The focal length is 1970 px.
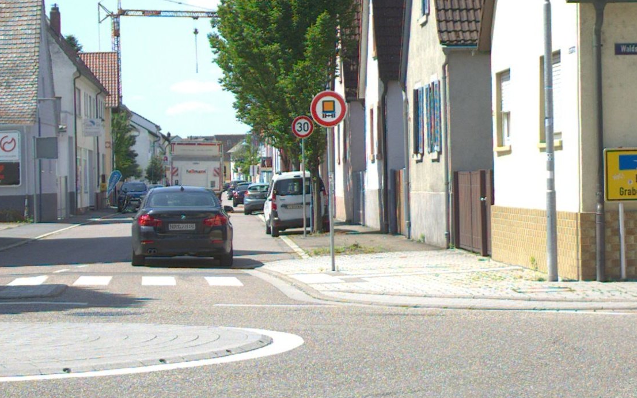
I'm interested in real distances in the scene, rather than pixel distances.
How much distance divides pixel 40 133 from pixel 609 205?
174 ft

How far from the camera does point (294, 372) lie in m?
14.5

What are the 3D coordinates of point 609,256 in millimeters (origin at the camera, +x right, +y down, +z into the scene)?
(3838, 749, 26036)

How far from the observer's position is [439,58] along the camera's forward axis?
145 feet

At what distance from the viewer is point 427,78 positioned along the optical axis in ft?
154

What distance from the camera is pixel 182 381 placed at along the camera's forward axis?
14.0 metres

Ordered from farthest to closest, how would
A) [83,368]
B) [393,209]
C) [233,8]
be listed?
[233,8]
[393,209]
[83,368]

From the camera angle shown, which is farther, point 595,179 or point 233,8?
point 233,8

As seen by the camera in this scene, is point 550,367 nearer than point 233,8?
Yes

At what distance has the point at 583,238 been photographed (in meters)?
26.4

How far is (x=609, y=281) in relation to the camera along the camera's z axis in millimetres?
25802

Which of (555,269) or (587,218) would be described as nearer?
(587,218)

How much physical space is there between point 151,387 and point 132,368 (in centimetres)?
103

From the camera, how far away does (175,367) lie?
14801 mm

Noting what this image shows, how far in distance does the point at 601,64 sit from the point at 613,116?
27.7 inches

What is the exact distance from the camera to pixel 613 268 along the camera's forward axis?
26.0m

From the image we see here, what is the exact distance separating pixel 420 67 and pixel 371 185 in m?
18.0

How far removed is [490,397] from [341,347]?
3.44 m

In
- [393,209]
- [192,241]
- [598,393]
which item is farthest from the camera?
[393,209]

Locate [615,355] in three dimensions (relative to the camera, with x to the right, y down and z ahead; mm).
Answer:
(2372, 1240, 15769)

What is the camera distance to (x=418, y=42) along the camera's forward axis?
53.4 metres

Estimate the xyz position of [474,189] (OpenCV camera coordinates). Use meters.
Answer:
(3.13, -0.20, 39.64)

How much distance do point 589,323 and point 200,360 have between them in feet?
17.1
